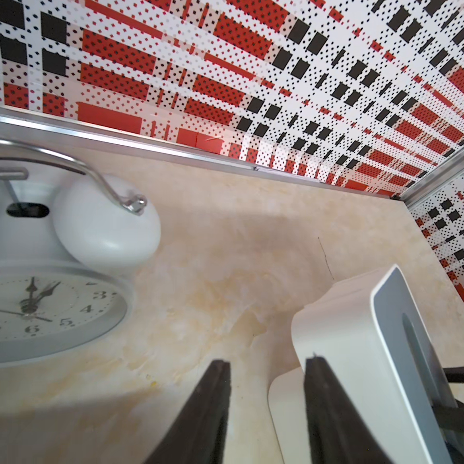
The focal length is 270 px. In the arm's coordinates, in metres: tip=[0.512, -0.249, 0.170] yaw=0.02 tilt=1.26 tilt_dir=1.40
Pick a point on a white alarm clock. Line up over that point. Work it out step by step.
White alarm clock: pixel (13, 242)
Spot straight below the gripper: (155, 429)
Offset right in the picture ≈ -0.098 m
Offset up in the picture ≈ 0.042 m
Picture right, in the arm's axes = (cos(yaw), sin(yaw)) = (cos(0.02), sin(0.02)) = (1.000, 0.020)
Picture up, in the arm's axes = (-sin(yaw), cos(yaw)) = (-0.020, 1.000)
Move = offset right × picture right + offset up × picture up = -0.098 × (1.000, 0.020) + 0.042 × (-0.020, 1.000) = (-0.099, 0.040) m
Target = tip + move = (0.512, -0.249) + (-0.099, 0.040) = (0.413, -0.209) m
Length of the move = √((-0.099)² + 0.040²) = 0.107 m
Lined up before the move (within 0.02 m)? 0.107 ≥ 0.02, so no
